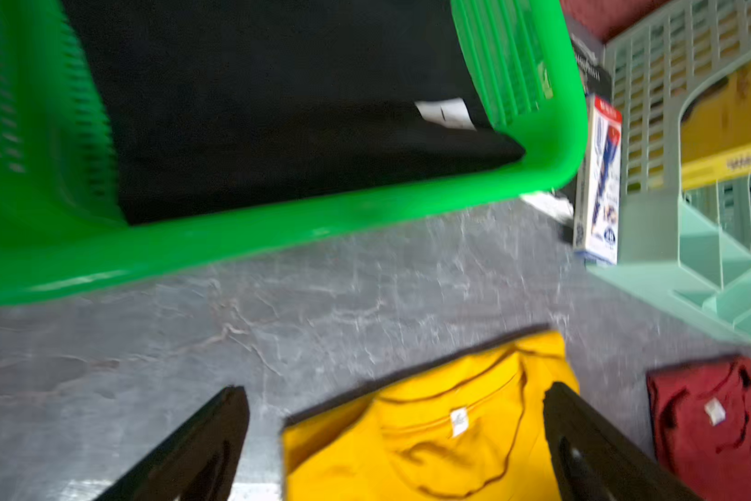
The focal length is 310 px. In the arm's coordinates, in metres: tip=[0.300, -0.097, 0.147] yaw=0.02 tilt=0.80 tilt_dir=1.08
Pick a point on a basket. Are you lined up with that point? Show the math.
Basket: pixel (39, 208)
Where the gripper would land, going straight down: (306, 340)
Gap right in the picture ≈ -0.134 m
Gap up in the picture ≈ 0.068 m
Picture right, in the arm's axes = (cos(yaw), sin(yaw)) = (cos(0.02), sin(0.02)) = (1.000, 0.020)
Picture up, in the arm's axes = (-sin(yaw), cos(yaw)) = (-0.020, 1.000)
Move = gap right × picture right + gap up × picture up = -0.134 × (1.000, 0.020) + 0.068 × (-0.020, 1.000) = (-0.135, 0.065) m
Goal = tip + move = (0.300, -0.097) + (-0.135, 0.065) = (0.165, -0.032) m
Distance to move = √((-0.135)² + 0.065²) = 0.150 m
Lined up (within 0.02 m)? 0.150 ≥ 0.02, so no
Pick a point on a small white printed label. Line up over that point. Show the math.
Small white printed label: pixel (447, 113)
Where the gripper would land, going straight down: (306, 340)
Gap right in the picture ≈ 0.103 m
Gap up in the picture ≈ 0.171 m
Picture right, in the arm's axes = (cos(yaw), sin(yaw)) = (cos(0.02), sin(0.02)) = (1.000, 0.020)
Picture up, in the arm's axes = (-sin(yaw), cos(yaw)) = (-0.020, 1.000)
Move = gap right × picture right + gap up × picture up = 0.103 × (1.000, 0.020) + 0.171 × (-0.020, 1.000) = (0.100, 0.173) m
Goal = tip + move = (0.300, -0.097) + (0.100, 0.173) = (0.400, 0.076) m
Distance to move = √(0.100² + 0.173²) = 0.200 m
Lined up before the move (within 0.02 m)? 0.200 ≥ 0.02, so no
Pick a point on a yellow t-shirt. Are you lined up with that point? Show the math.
Yellow t-shirt: pixel (389, 446)
Where the gripper would land, going straight down: (306, 340)
Gap right in the picture ≈ 0.064 m
Gap up in the picture ≈ -0.074 m
Picture right, in the arm's axes = (cos(yaw), sin(yaw)) = (cos(0.02), sin(0.02)) = (1.000, 0.020)
Picture up, in the arm's axes = (-sin(yaw), cos(yaw)) = (-0.020, 1.000)
Move = gap right × picture right + gap up × picture up = 0.064 × (1.000, 0.020) + (-0.074) × (-0.020, 1.000) = (0.065, -0.073) m
Goal = tip + move = (0.300, -0.097) + (0.065, -0.073) = (0.365, -0.170) m
Distance to move = √(0.065² + (-0.073)²) = 0.098 m
Lined up (within 0.02 m)? 0.098 ≥ 0.02, so no
